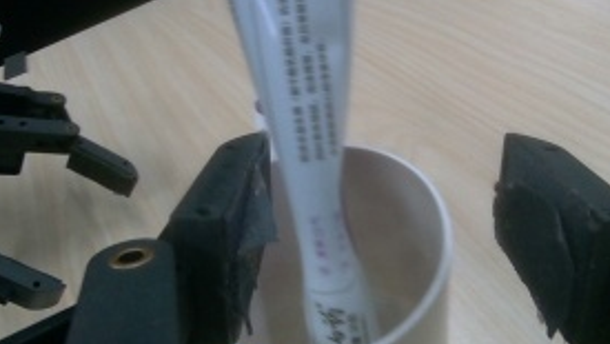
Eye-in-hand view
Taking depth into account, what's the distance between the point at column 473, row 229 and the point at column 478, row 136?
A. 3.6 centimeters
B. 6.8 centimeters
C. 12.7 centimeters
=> B
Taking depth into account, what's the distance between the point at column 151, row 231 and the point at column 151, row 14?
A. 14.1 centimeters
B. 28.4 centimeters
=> B
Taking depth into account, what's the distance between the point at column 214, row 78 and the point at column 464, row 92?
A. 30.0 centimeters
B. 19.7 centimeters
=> B
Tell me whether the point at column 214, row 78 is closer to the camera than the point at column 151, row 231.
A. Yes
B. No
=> B
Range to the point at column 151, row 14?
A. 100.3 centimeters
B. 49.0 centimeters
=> B
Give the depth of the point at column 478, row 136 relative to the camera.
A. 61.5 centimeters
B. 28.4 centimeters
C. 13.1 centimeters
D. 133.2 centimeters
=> B
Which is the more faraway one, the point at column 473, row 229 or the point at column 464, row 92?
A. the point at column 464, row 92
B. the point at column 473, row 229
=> A
